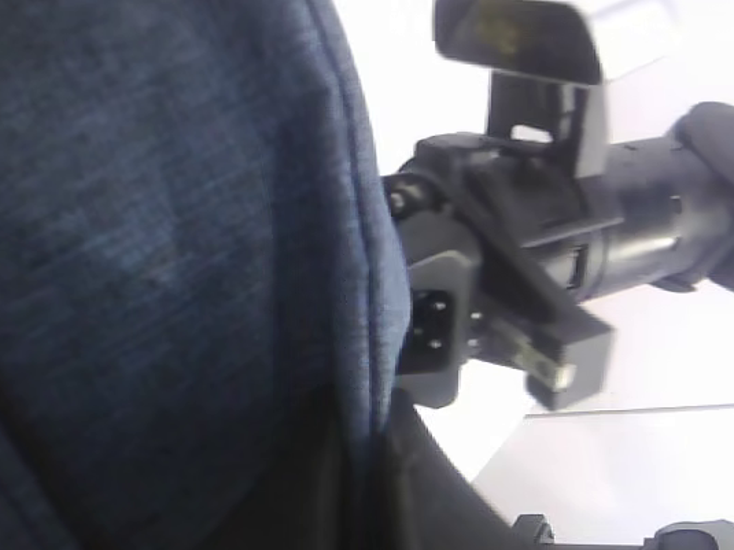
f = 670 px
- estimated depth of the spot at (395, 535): 7.8 cm
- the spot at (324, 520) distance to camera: 7.9 cm
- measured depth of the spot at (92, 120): 10.0 cm
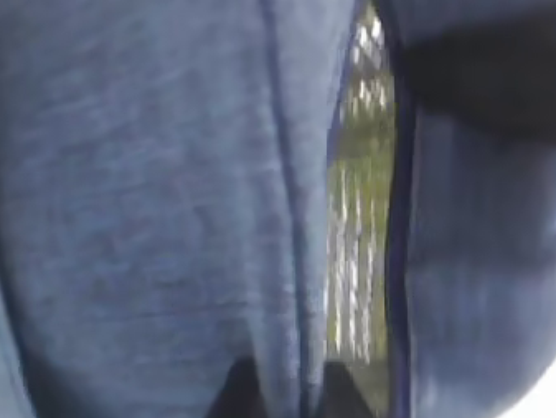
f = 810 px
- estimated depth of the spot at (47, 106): 12.1 cm
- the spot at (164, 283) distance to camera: 11.7 cm
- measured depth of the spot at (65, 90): 11.9 cm
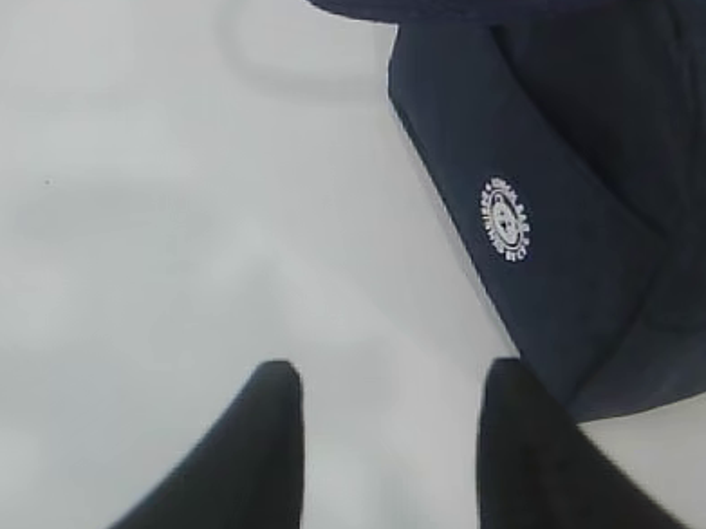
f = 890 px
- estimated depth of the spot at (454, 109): 37.5 cm
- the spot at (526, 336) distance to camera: 37.0 cm
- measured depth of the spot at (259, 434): 9.7 cm
